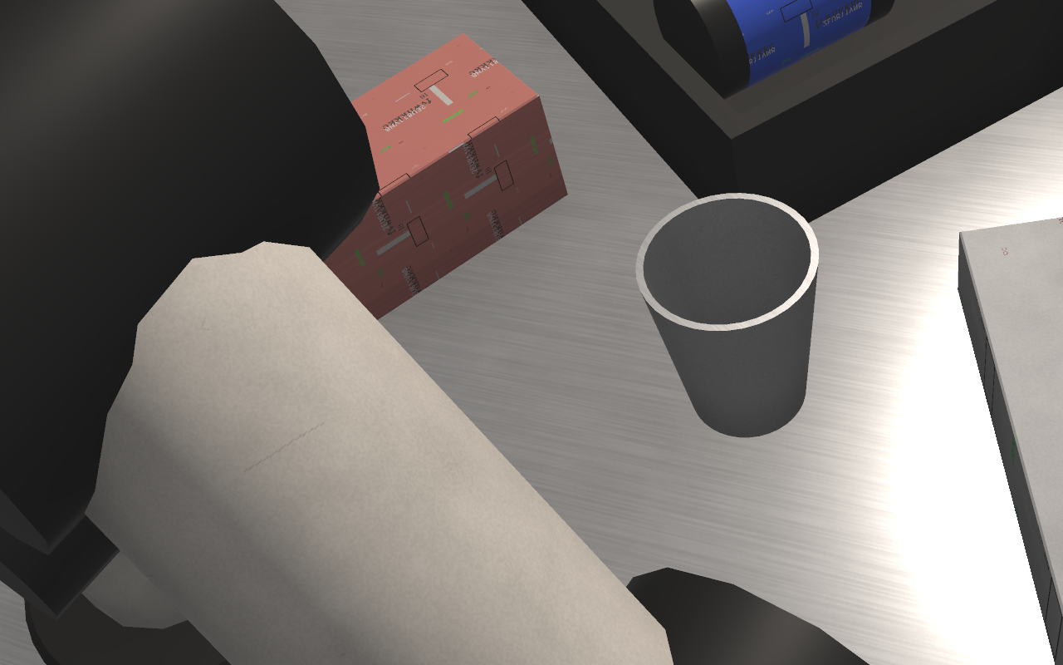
- How much is the distance from the cup at 729,284 to the spot at 1019,377?
- approx. 12.3 cm
- How far is the spot at 810,102 from where the picture was taken?
- approx. 58.7 cm
- Quick one: the spot at 1019,377 nearer the lens than the spot at 348,616? Answer yes or no.
- no
- Quick one: the spot at 176,288 nearer the lens than the cup at 729,284? Answer yes or no.
- yes
- How far is the spot at 810,102 located from the spot at 348,616?
- approx. 37.4 cm
- What's the distance from my viewpoint to the spot at 741,100?
- approx. 69.9 cm
